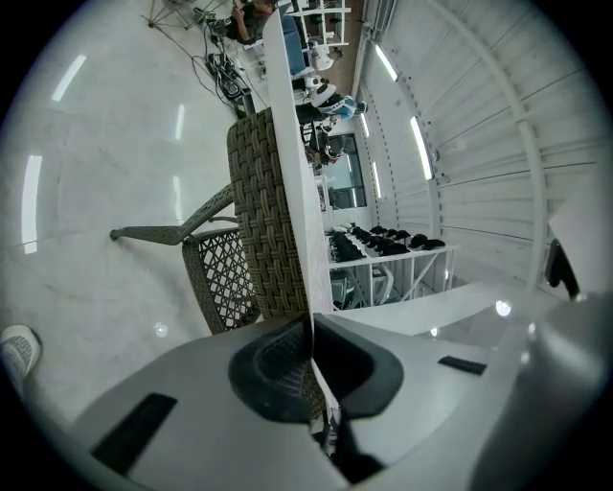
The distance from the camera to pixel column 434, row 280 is 1.47 m.
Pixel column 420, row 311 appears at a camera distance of 1.16 m.
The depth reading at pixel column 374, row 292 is 1.39 m.
